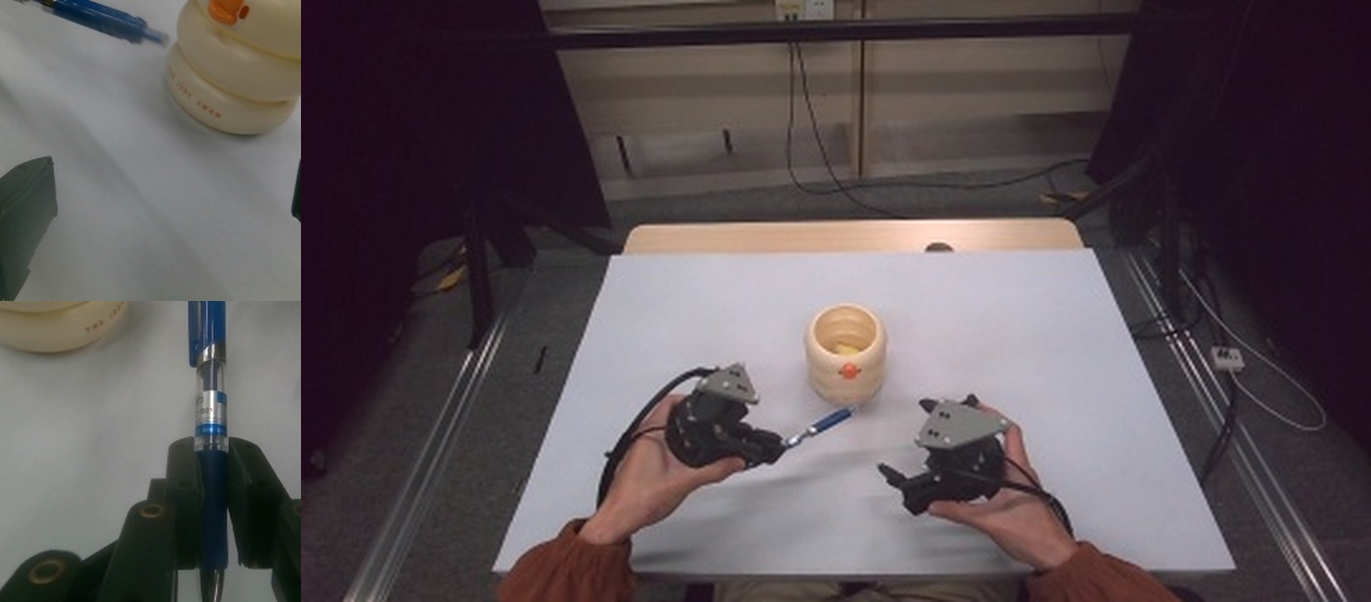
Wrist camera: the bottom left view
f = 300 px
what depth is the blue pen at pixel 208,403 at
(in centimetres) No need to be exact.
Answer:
9 cm.
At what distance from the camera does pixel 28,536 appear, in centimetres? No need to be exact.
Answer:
16 cm.
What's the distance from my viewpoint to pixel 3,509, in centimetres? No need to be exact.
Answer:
16 cm.
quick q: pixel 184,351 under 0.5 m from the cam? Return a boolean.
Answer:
True
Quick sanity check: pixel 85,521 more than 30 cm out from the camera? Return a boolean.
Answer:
False
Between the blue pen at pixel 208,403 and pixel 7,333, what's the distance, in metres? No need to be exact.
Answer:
0.13 m.
